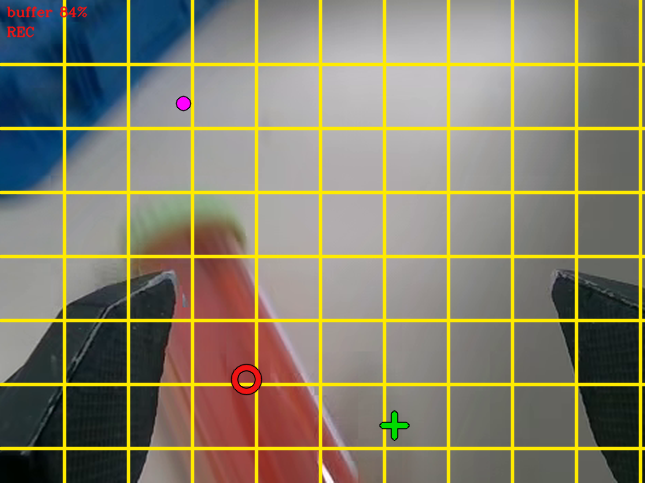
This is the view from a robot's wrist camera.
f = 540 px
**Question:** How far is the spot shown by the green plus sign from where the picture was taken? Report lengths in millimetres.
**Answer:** 133

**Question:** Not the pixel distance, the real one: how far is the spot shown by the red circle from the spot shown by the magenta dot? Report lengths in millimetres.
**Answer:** 144

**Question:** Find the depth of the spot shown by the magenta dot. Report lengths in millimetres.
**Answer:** 227

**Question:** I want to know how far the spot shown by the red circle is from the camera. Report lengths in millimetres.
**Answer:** 121

